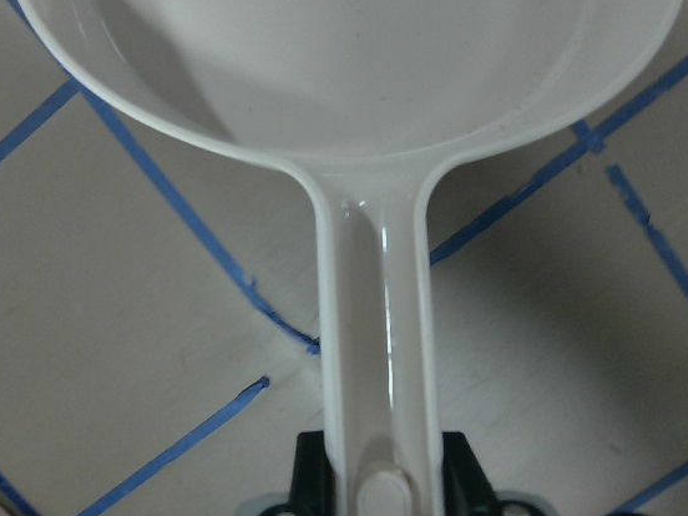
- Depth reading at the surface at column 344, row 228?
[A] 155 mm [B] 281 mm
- [A] 155 mm
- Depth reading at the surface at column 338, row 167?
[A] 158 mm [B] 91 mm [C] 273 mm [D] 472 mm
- [A] 158 mm
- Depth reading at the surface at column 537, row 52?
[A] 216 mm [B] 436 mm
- [A] 216 mm
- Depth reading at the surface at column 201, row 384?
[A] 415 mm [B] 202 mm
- [A] 415 mm
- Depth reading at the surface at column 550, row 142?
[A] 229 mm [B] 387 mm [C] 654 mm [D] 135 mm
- [B] 387 mm
